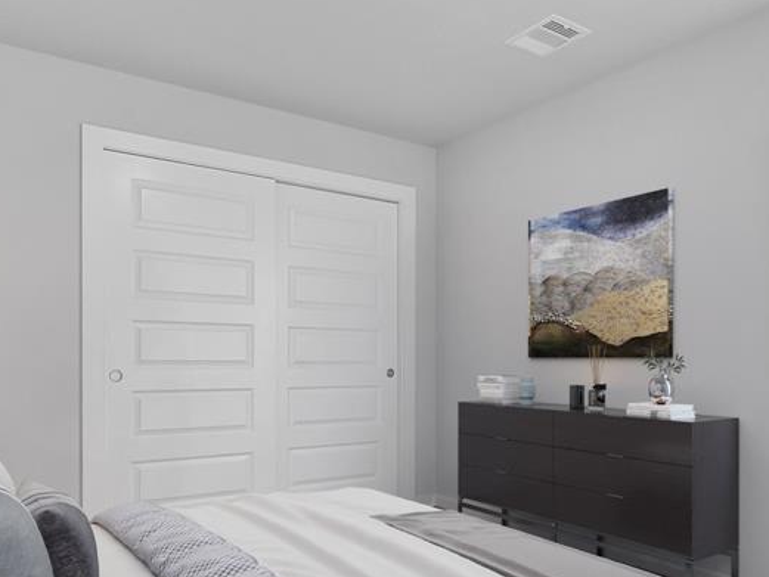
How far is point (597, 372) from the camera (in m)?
3.80
